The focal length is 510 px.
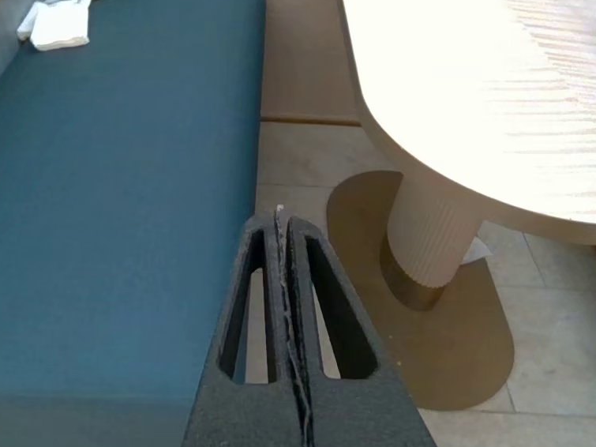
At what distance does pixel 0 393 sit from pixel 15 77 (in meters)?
0.673

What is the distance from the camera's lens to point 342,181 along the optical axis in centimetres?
156.2

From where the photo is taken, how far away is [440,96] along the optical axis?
46.5cm

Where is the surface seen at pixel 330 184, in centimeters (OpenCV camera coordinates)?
(9.0, -11.4, 155.5)

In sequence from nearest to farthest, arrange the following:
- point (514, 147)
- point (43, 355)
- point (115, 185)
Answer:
point (514, 147) < point (43, 355) < point (115, 185)

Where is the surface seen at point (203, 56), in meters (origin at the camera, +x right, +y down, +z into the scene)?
(-0.193, -0.337, 1.037)

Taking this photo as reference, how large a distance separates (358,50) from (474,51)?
115mm

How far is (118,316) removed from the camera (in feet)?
1.907

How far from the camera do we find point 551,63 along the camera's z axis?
527mm

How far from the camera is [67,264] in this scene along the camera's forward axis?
0.628 m

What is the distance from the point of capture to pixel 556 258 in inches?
57.02

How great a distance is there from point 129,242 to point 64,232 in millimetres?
94

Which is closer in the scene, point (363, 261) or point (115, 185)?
point (115, 185)

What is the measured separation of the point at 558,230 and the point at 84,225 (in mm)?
560

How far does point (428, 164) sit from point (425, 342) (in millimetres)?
857

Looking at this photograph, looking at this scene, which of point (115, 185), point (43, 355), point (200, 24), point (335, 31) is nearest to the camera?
point (43, 355)

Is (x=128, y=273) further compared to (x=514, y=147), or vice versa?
(x=128, y=273)

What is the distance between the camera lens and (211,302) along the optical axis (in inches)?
24.17

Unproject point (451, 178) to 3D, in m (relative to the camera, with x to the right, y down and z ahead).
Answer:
(0.107, -0.032, 0.383)

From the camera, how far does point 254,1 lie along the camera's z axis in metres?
1.281

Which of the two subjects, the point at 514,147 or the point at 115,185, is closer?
the point at 514,147

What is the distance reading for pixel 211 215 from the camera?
716 millimetres

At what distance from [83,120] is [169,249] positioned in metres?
0.342
